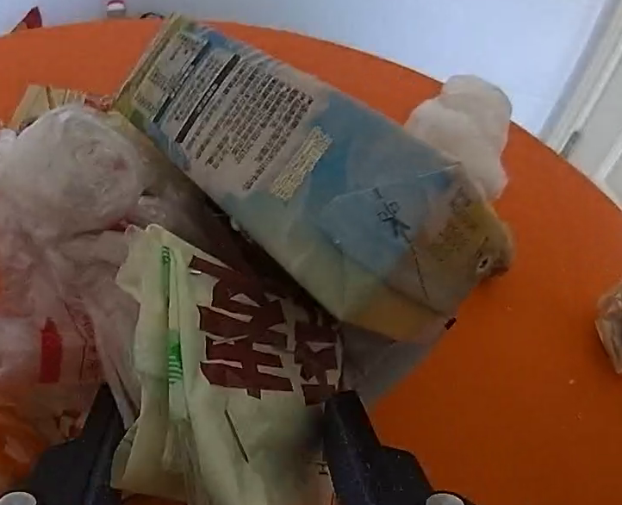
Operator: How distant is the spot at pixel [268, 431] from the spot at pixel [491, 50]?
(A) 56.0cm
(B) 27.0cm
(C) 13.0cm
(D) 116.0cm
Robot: D
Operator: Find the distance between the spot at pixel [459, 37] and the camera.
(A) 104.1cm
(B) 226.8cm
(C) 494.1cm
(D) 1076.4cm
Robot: A
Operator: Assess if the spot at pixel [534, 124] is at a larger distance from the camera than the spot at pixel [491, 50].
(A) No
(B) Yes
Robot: B
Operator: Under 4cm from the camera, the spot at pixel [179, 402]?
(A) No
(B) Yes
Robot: A
